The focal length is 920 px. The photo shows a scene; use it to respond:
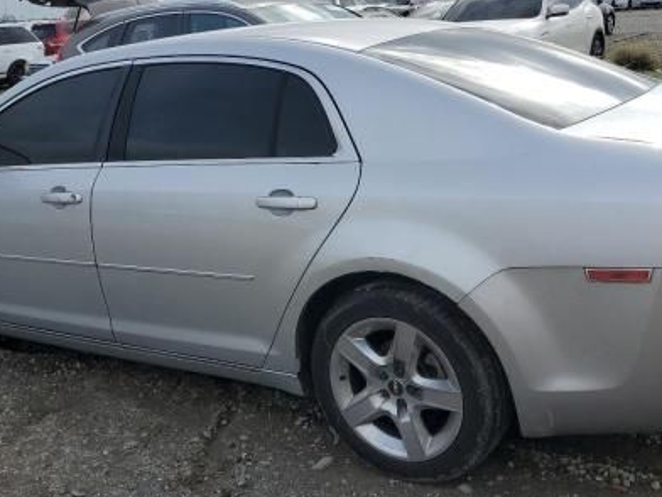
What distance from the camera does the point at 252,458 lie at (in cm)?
357

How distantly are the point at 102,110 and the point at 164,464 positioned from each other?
59.9 inches

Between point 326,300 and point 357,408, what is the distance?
0.40 m

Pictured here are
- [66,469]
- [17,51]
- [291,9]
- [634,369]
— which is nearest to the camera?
[634,369]

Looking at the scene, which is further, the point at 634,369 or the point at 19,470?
the point at 19,470

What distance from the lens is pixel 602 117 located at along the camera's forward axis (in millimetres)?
3215

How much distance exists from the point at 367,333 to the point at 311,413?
2.74 feet

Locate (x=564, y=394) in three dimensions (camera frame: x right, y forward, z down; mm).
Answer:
(728, 2872, 455)

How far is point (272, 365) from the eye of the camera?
3.50 metres

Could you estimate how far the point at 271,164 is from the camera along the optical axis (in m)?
3.37

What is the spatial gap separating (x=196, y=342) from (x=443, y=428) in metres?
1.08

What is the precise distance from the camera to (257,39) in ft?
12.0

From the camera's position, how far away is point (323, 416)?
374 centimetres

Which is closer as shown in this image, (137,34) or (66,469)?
(66,469)

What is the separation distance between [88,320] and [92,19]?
7948 millimetres

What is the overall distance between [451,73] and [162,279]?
137 cm

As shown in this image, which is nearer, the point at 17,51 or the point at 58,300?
the point at 58,300

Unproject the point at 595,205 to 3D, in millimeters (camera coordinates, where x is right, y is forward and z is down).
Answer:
(778, 2717, -127)

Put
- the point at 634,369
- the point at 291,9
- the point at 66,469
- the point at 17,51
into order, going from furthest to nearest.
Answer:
the point at 17,51
the point at 291,9
the point at 66,469
the point at 634,369

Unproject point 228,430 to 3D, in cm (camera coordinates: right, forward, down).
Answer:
(-42, 381, 75)

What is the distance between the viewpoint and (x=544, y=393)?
289 centimetres

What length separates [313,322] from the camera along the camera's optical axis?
337 centimetres

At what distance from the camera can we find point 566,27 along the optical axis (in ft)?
44.4
